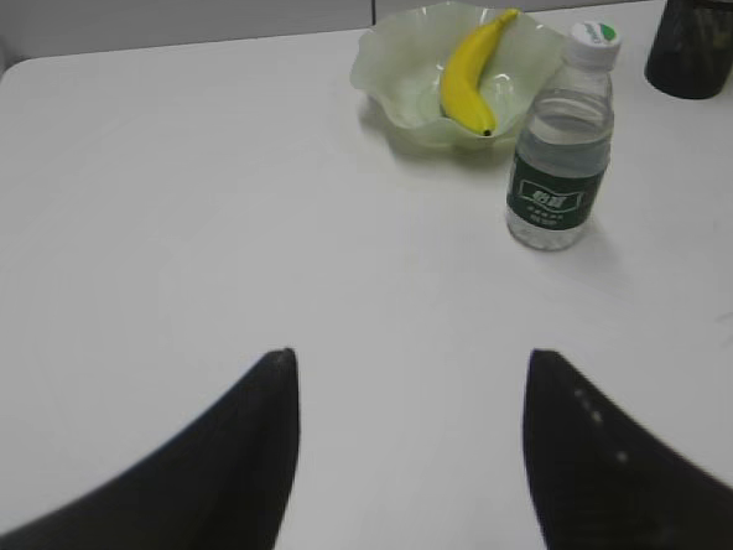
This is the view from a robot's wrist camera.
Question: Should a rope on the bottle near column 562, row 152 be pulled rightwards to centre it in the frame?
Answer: no

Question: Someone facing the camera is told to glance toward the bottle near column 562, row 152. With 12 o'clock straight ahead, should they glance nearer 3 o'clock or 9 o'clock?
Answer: 9 o'clock

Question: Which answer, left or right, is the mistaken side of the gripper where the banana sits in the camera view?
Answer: left

